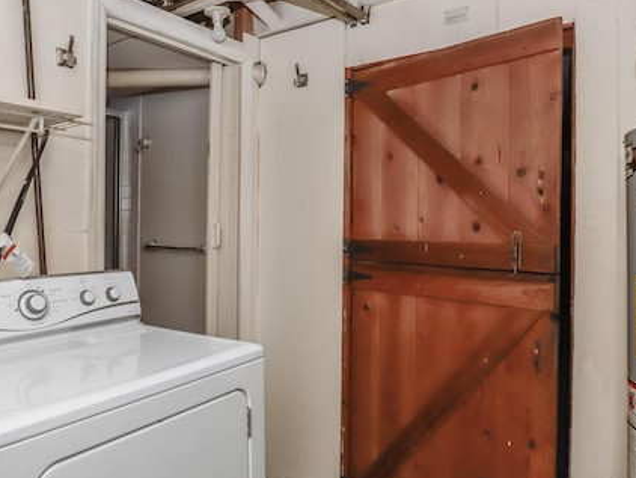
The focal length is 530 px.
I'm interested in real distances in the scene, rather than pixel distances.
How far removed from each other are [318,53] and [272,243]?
0.99m

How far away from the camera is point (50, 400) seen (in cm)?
104

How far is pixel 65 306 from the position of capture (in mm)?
1576

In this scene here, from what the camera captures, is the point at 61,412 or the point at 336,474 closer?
the point at 61,412

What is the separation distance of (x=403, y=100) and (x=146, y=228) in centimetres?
220

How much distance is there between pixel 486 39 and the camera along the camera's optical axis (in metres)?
2.05

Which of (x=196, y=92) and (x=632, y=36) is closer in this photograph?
(x=632, y=36)

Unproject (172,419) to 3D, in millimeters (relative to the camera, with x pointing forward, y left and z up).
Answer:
(1230, 341, -422)

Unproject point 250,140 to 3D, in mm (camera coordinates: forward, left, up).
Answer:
(2788, 361, 522)

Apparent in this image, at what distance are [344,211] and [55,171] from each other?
1258mm

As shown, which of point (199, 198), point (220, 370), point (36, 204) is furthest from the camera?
point (199, 198)

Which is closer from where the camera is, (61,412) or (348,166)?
(61,412)

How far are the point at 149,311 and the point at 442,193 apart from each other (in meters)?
2.39

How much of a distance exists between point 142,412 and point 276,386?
67.5 inches

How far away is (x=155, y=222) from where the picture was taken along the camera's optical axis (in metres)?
3.67

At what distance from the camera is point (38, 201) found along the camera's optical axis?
1842 mm

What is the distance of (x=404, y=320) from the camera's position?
2339 millimetres

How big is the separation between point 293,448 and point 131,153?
2.36m

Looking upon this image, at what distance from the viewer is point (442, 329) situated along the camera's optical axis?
223 centimetres

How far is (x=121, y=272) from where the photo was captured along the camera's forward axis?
180 cm

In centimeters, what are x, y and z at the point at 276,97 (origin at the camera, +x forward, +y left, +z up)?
(276, 22, 75)

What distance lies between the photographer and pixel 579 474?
2.02m

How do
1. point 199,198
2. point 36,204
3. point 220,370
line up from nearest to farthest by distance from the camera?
1. point 220,370
2. point 36,204
3. point 199,198
